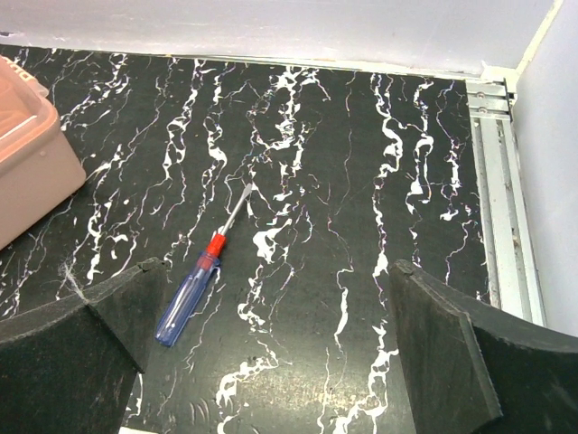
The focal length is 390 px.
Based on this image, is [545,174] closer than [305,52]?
Yes

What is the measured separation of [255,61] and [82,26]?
0.893ft

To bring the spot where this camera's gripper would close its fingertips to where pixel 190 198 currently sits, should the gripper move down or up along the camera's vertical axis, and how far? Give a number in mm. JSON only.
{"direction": "up", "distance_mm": 41}

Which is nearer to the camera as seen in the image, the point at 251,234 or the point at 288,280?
the point at 288,280

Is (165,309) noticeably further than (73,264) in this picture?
No

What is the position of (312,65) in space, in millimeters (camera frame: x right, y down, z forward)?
(34, -221, 572)

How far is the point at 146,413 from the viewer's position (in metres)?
0.34

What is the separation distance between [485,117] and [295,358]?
403 millimetres

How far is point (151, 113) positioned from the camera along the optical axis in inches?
20.90

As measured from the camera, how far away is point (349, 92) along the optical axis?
1.775ft

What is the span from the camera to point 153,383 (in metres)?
0.36

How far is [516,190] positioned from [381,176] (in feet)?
0.54

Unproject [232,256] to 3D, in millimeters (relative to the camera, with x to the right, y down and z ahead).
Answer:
(-60, 42, 420)

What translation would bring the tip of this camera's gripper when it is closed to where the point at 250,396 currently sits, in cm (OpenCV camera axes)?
(-2.9, 14.2, 20.0)

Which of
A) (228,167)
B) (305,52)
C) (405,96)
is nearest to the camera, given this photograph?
(228,167)

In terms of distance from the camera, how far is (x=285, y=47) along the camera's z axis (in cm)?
57.7

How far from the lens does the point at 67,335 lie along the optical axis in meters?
0.09

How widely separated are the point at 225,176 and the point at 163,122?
128mm

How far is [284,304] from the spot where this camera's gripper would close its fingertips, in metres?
0.25

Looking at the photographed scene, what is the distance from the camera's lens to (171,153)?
1.622ft

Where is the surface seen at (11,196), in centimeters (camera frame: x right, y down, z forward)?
(-27.3, -2.0, 38.5)

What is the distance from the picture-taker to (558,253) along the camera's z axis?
399 mm

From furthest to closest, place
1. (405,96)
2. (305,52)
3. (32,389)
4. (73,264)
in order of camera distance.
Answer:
(305,52) > (405,96) > (73,264) > (32,389)

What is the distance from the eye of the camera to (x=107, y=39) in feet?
1.99

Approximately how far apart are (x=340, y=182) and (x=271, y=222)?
97 mm

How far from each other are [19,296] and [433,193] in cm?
46.2

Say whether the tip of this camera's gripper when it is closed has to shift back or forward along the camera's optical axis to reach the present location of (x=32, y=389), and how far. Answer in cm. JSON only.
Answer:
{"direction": "back", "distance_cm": 7.6}
